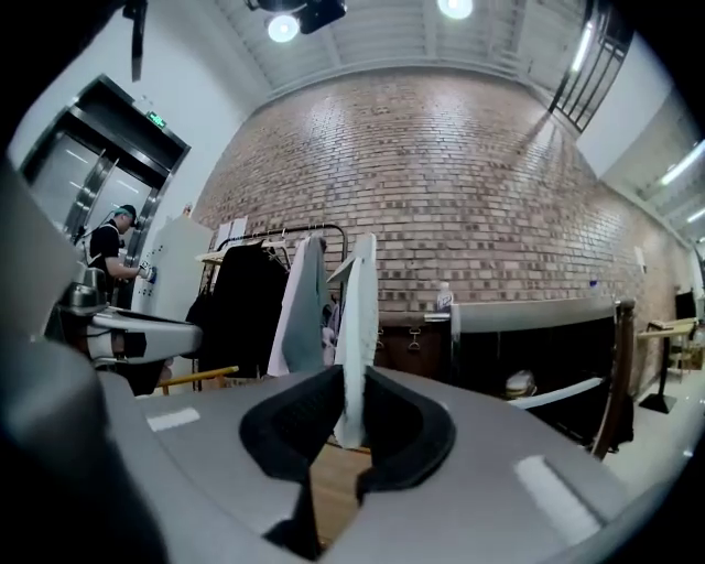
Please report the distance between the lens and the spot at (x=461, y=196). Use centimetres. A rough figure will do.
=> Somewhere near 97 centimetres.
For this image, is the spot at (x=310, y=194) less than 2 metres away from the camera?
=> Yes.
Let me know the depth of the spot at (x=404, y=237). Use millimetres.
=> Somewhere near 986 millimetres.
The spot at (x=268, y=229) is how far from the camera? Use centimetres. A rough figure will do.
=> About 125 centimetres.
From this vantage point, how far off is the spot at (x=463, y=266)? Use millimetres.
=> Looks like 871 millimetres.
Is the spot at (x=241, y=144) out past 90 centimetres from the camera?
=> Yes.
